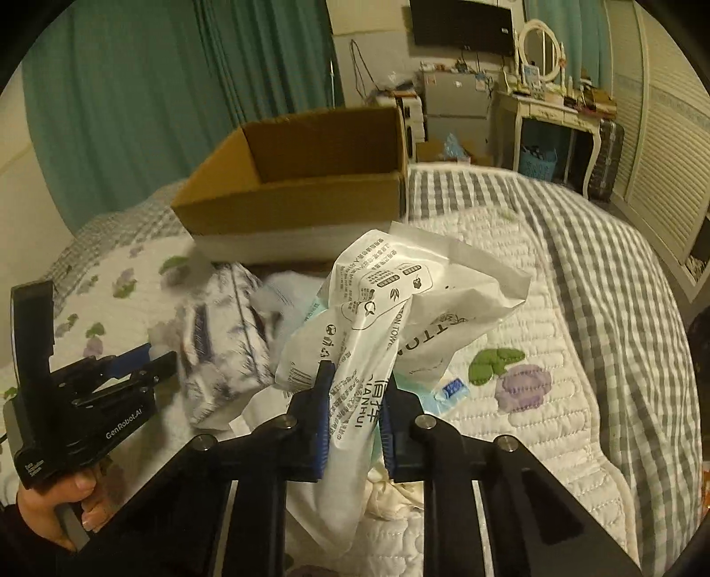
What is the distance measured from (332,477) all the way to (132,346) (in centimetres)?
29.6

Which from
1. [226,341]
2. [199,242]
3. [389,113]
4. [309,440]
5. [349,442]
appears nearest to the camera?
[309,440]

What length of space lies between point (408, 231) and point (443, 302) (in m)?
0.048

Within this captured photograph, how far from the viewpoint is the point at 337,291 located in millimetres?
131

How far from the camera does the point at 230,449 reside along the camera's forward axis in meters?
0.065

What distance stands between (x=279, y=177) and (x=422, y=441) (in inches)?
15.51

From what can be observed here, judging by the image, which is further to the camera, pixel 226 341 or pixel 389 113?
pixel 389 113

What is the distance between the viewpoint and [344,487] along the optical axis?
8.7 cm

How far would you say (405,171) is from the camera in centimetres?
18.8

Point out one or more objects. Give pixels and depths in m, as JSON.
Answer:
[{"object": "cream cloth", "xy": [391, 493], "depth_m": 0.125}, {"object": "light blue packet", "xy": [448, 391], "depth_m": 0.163}, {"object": "crumpled white cotton-towel bag", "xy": [377, 320], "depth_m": 0.109}]

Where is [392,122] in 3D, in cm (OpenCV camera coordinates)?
(4.8, -21.7, 28.7)

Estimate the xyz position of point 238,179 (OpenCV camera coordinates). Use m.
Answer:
(-0.151, -0.154, 0.313)

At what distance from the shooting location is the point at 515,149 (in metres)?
1.377

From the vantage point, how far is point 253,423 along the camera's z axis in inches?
4.95

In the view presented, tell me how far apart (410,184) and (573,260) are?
0.231 m

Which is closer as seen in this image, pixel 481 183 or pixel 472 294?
pixel 472 294

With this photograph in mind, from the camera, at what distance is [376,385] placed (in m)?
0.100

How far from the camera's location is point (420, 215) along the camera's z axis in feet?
1.006
